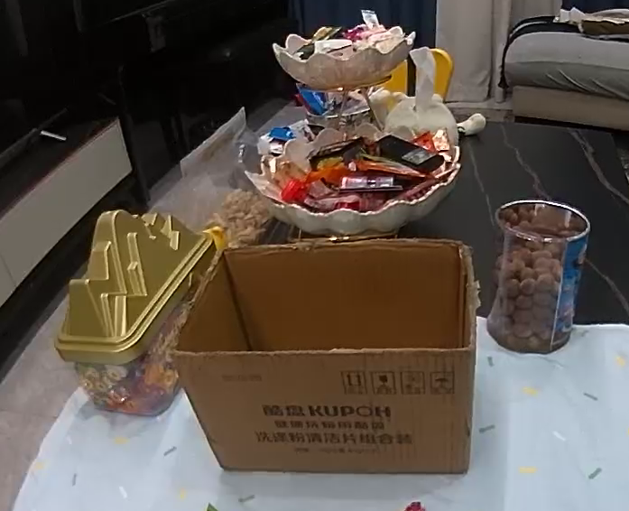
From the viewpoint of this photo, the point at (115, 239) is 56.9 centimetres away.
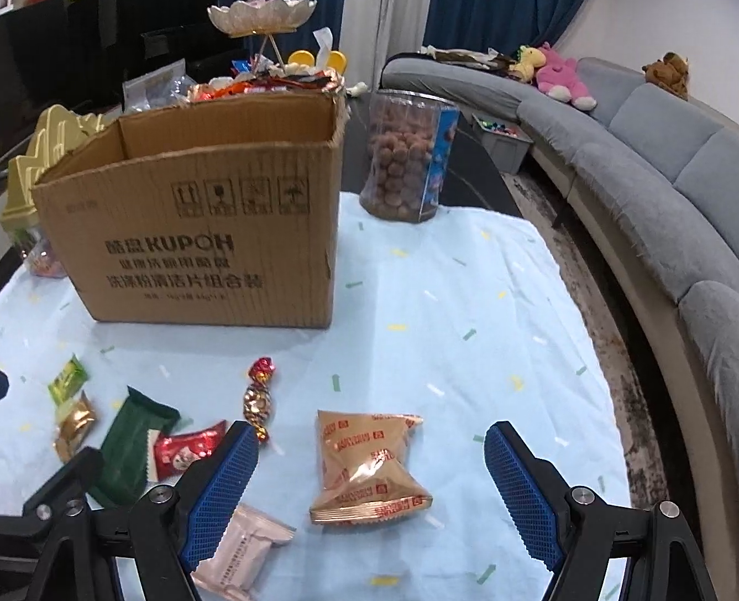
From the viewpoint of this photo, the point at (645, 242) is 63.8 centimetres away.
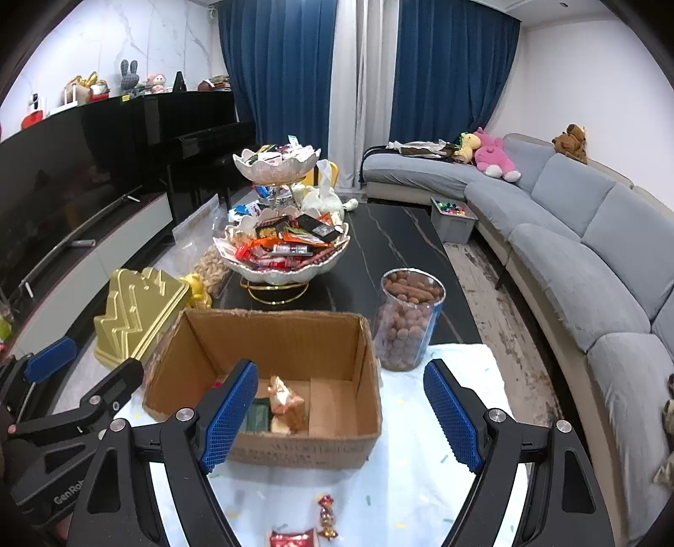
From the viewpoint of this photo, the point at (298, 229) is 54.8 centimetres away.
